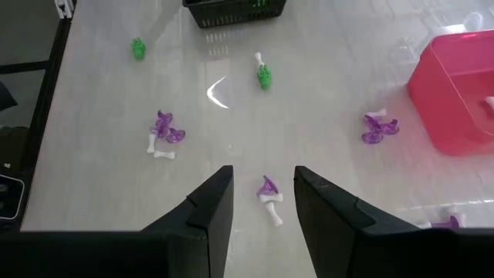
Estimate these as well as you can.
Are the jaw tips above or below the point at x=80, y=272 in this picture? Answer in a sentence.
The jaw tips appear above the point at x=80, y=272 in the picture.
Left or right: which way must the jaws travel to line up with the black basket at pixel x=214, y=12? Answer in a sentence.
Horizontally, the black basket at pixel x=214, y=12 is offset from the gripper to the left.
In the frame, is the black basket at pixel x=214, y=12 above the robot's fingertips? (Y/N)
Y.
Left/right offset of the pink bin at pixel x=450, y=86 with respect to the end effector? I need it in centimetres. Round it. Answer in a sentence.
The left/right gap between the gripper fingers and the pink bin at pixel x=450, y=86 measures 19 centimetres right.
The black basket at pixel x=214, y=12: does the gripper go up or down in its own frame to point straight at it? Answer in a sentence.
In the gripper's frame, the vertical direction toward the black basket at pixel x=214, y=12 is up.
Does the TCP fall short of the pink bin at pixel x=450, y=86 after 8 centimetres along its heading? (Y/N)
Y
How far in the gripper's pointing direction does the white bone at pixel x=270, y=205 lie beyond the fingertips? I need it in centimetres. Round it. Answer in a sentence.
For the fingertips to be even with the white bone at pixel x=270, y=205, the arm must advance 13 centimetres.
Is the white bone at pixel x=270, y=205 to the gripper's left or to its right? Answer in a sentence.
Relative to the end effector, the white bone at pixel x=270, y=205 falls on the right.
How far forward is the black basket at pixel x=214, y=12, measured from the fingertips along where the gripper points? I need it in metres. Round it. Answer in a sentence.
The axial distance from the jaws to the black basket at pixel x=214, y=12 is 0.30 metres.
